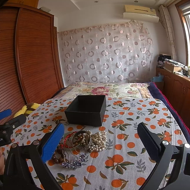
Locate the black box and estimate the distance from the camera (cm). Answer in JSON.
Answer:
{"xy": [86, 112], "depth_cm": 27.1}

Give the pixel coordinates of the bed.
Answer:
(138,121)

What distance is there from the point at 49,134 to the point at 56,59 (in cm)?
151.5

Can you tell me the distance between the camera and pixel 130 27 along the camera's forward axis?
1540mm

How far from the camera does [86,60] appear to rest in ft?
6.97

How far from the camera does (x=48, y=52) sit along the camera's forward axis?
44.09 inches

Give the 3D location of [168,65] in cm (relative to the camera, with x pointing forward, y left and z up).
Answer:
(126.7, -142.2, 60.6)

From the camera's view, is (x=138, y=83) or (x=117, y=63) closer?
(x=138, y=83)

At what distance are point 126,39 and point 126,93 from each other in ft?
4.72

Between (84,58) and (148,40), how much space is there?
1.65m

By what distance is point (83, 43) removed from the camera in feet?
6.42

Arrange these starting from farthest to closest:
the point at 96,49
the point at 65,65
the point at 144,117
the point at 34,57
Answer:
the point at 65,65 > the point at 96,49 > the point at 34,57 > the point at 144,117

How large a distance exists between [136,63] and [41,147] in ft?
7.34

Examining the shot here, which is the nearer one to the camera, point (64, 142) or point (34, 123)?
point (64, 142)

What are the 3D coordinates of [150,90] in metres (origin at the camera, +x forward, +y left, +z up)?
(1.110, -0.782, 0.071)

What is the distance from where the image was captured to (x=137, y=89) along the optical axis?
46.56 inches

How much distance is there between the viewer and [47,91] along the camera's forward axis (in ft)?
3.83

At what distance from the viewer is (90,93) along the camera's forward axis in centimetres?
124.7

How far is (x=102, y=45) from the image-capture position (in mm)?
1898
